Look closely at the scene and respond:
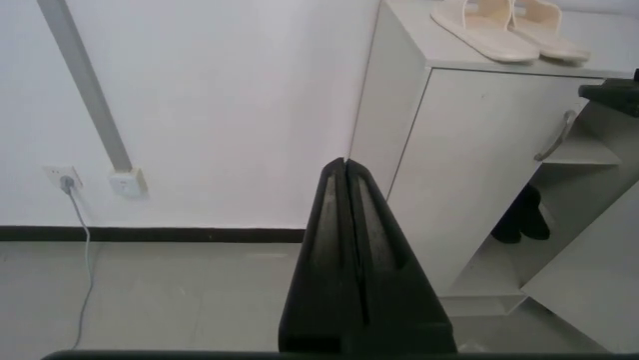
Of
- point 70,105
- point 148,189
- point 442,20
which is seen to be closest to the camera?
point 442,20

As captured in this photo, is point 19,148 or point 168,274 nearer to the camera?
point 19,148

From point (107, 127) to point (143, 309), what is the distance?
410mm

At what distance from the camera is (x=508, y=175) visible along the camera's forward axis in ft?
1.491

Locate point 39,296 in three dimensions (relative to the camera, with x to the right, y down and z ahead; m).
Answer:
(-0.624, 0.259, 0.726)

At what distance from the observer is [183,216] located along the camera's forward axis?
786 mm

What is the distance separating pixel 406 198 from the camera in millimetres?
464

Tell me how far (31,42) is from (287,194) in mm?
512

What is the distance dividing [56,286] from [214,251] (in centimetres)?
35.1

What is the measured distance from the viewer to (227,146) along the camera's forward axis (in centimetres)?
65.9

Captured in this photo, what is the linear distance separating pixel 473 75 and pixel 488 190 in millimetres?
202

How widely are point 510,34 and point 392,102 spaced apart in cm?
14.6

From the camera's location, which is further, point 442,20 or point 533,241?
point 533,241

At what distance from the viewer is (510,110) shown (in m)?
0.375

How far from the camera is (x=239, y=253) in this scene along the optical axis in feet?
2.752

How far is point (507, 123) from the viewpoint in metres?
0.389

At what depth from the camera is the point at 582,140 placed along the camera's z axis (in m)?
0.567

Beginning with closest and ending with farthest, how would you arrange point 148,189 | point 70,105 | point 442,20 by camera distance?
1. point 442,20
2. point 70,105
3. point 148,189

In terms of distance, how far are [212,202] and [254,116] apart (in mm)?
257

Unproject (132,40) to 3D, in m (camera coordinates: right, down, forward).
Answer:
(-0.291, -0.219, 0.511)

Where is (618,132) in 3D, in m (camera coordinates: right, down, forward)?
(0.494, -0.079, 0.536)

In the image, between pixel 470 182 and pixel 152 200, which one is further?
pixel 152 200

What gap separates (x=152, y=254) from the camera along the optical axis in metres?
0.811
